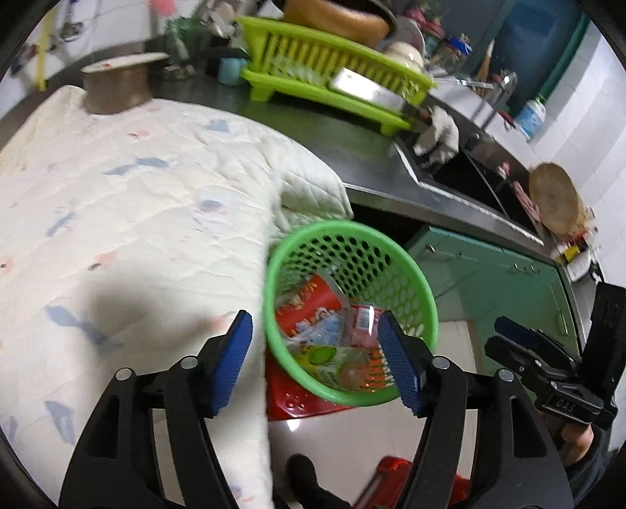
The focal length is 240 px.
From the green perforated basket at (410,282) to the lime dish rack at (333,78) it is 402mm.
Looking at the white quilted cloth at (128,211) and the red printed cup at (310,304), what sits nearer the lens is the white quilted cloth.
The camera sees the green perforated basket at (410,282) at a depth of 384mm.
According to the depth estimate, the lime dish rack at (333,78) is 371mm from the camera.
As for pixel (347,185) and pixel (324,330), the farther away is pixel (324,330).
